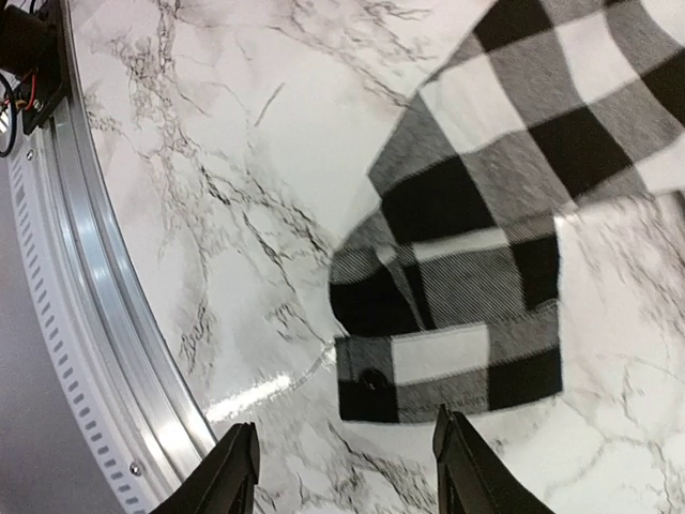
Does the black-and-white buffalo-check flannel shirt at pixel 552,112 appear on the left or right relative to the tool tip?
=> Pretty sure it's right.
tell me up or down in the wrist image to point at the black-and-white buffalo-check flannel shirt at pixel 552,112
=> Shift up, then it points at the black-and-white buffalo-check flannel shirt at pixel 552,112.
How far away does the black-and-white buffalo-check flannel shirt at pixel 552,112 sit from the point where this was shot in inches? Round it.
=> That's 5 inches.
